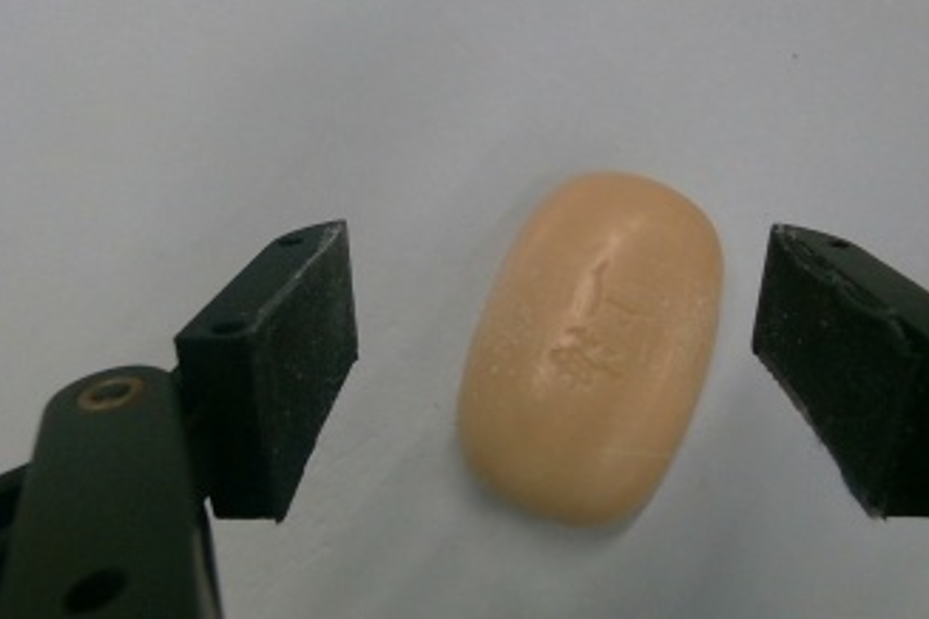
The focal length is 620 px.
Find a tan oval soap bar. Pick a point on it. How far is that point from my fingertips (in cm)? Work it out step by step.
Where the fingertips would meet: pixel (544, 251), depth ≈ 10.8 cm
Tan oval soap bar: pixel (598, 322), depth ≈ 15.2 cm
Forward = object depth − fingertip depth = 15.2 − 10.8 = 4.4 cm
Right of the fingertips ≈ 1.5 cm
Down from the fingertips ≈ 1.5 cm
Total distance = √(forward² + right² + down²) = √(4.4² + 1.5² + 1.5²) = 4.9 cm
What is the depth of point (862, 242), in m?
0.183
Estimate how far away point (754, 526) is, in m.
0.163
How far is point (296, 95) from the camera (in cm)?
19.9
